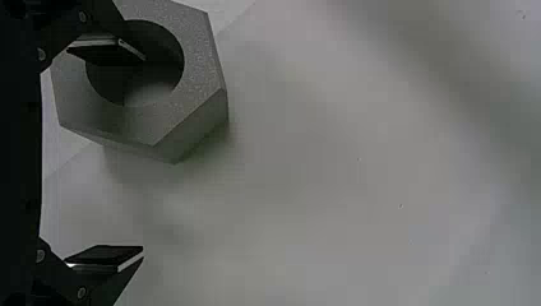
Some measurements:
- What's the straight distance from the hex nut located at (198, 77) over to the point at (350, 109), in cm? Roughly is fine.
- 12 centimeters.
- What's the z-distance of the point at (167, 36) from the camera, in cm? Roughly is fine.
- 16 centimeters.
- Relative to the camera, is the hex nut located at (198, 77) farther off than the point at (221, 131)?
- No.
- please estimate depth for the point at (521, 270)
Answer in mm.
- 212 millimeters.
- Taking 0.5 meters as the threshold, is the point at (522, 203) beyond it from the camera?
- No.
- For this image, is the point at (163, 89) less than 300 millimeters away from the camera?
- Yes.
